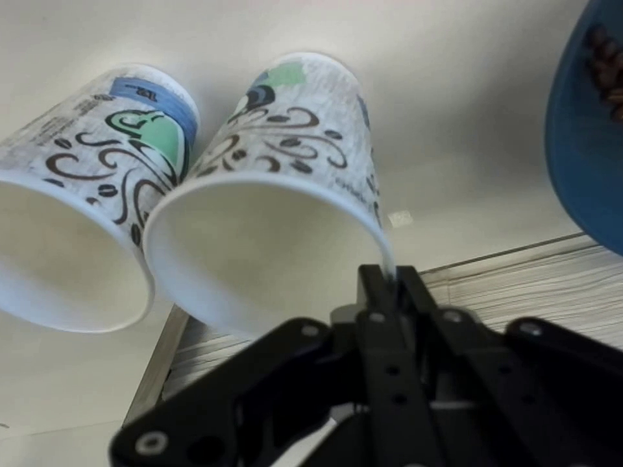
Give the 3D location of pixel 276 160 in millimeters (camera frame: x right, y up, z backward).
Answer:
(-10, 22, -140)

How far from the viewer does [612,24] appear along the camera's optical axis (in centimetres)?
20.1

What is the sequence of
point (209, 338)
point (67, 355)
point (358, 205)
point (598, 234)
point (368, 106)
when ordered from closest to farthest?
1. point (358, 205)
2. point (598, 234)
3. point (368, 106)
4. point (209, 338)
5. point (67, 355)

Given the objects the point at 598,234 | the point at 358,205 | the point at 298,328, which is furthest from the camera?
the point at 598,234

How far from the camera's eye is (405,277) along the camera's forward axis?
0.153 metres

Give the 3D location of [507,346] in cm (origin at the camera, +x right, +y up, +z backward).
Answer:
(4.8, -2.8, -11.8)

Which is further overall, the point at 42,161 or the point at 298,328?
the point at 42,161

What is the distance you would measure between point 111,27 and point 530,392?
23.7 cm

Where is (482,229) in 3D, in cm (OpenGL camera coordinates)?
(10.5, 0.3, -29.4)

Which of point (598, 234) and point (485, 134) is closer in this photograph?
point (598, 234)

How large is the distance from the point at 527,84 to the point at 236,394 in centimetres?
20.4

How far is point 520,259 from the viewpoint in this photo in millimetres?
299

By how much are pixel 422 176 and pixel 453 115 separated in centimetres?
4.0

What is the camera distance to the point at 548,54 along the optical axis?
0.711ft

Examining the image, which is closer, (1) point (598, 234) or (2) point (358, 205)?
(2) point (358, 205)

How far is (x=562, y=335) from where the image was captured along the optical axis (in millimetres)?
118

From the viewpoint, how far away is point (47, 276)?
0.216 metres

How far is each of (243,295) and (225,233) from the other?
28mm

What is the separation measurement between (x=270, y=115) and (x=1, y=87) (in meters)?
0.189

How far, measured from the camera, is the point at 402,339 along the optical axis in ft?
0.373

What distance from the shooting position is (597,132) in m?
0.226

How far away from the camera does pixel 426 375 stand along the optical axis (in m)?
0.126

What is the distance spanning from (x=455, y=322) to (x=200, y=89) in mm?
185
